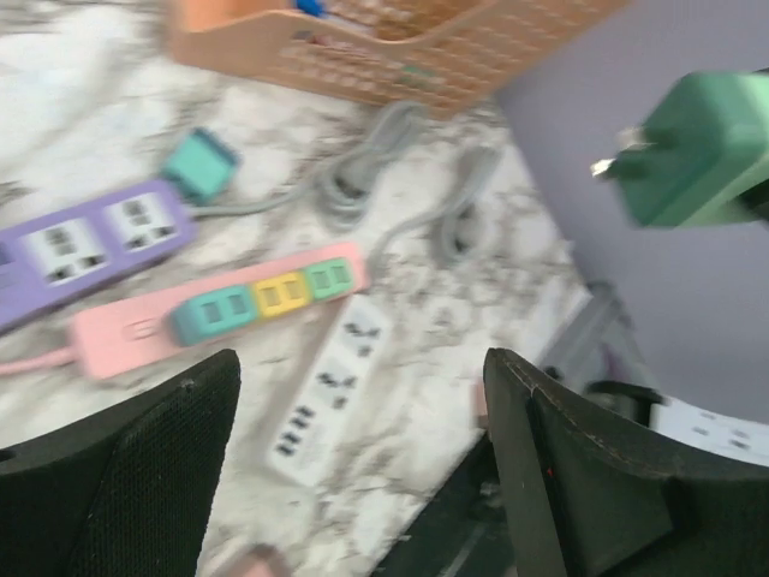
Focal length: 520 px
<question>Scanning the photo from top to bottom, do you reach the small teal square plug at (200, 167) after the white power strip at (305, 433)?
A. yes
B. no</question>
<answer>B.</answer>
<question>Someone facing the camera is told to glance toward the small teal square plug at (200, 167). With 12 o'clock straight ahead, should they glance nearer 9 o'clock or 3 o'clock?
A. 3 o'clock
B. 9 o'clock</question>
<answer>A.</answer>
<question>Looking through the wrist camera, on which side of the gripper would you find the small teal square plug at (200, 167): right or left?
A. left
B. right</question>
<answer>A.</answer>
